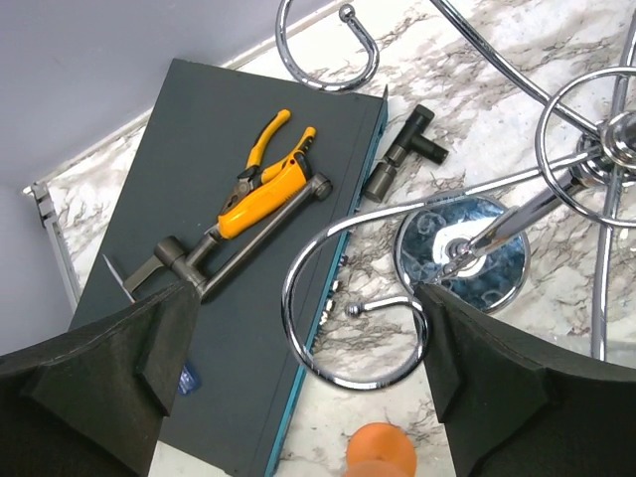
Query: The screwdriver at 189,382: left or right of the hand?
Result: Left.
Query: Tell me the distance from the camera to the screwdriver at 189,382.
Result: About 41.7 cm.
